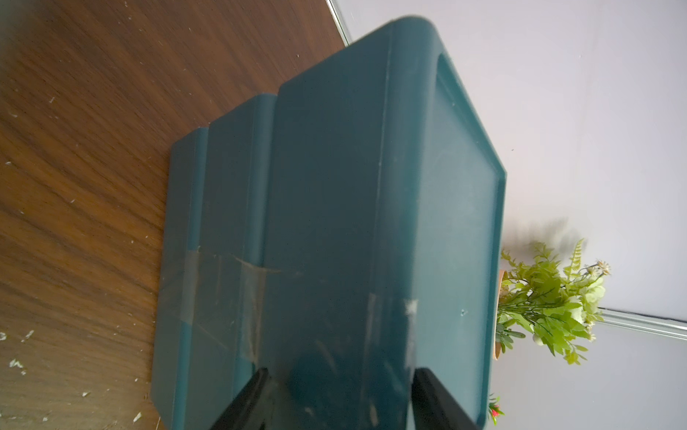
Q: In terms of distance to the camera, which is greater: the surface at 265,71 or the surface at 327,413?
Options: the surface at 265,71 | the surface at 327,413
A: the surface at 265,71
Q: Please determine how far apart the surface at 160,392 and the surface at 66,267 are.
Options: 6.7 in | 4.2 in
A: 4.2 in
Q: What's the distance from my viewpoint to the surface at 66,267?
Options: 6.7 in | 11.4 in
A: 6.7 in
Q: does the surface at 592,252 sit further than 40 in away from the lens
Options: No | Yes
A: No
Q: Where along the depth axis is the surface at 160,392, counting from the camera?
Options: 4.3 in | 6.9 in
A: 6.9 in
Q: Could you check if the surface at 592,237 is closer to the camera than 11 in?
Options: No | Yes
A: No
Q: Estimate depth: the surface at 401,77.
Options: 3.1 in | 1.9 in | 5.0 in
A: 3.1 in
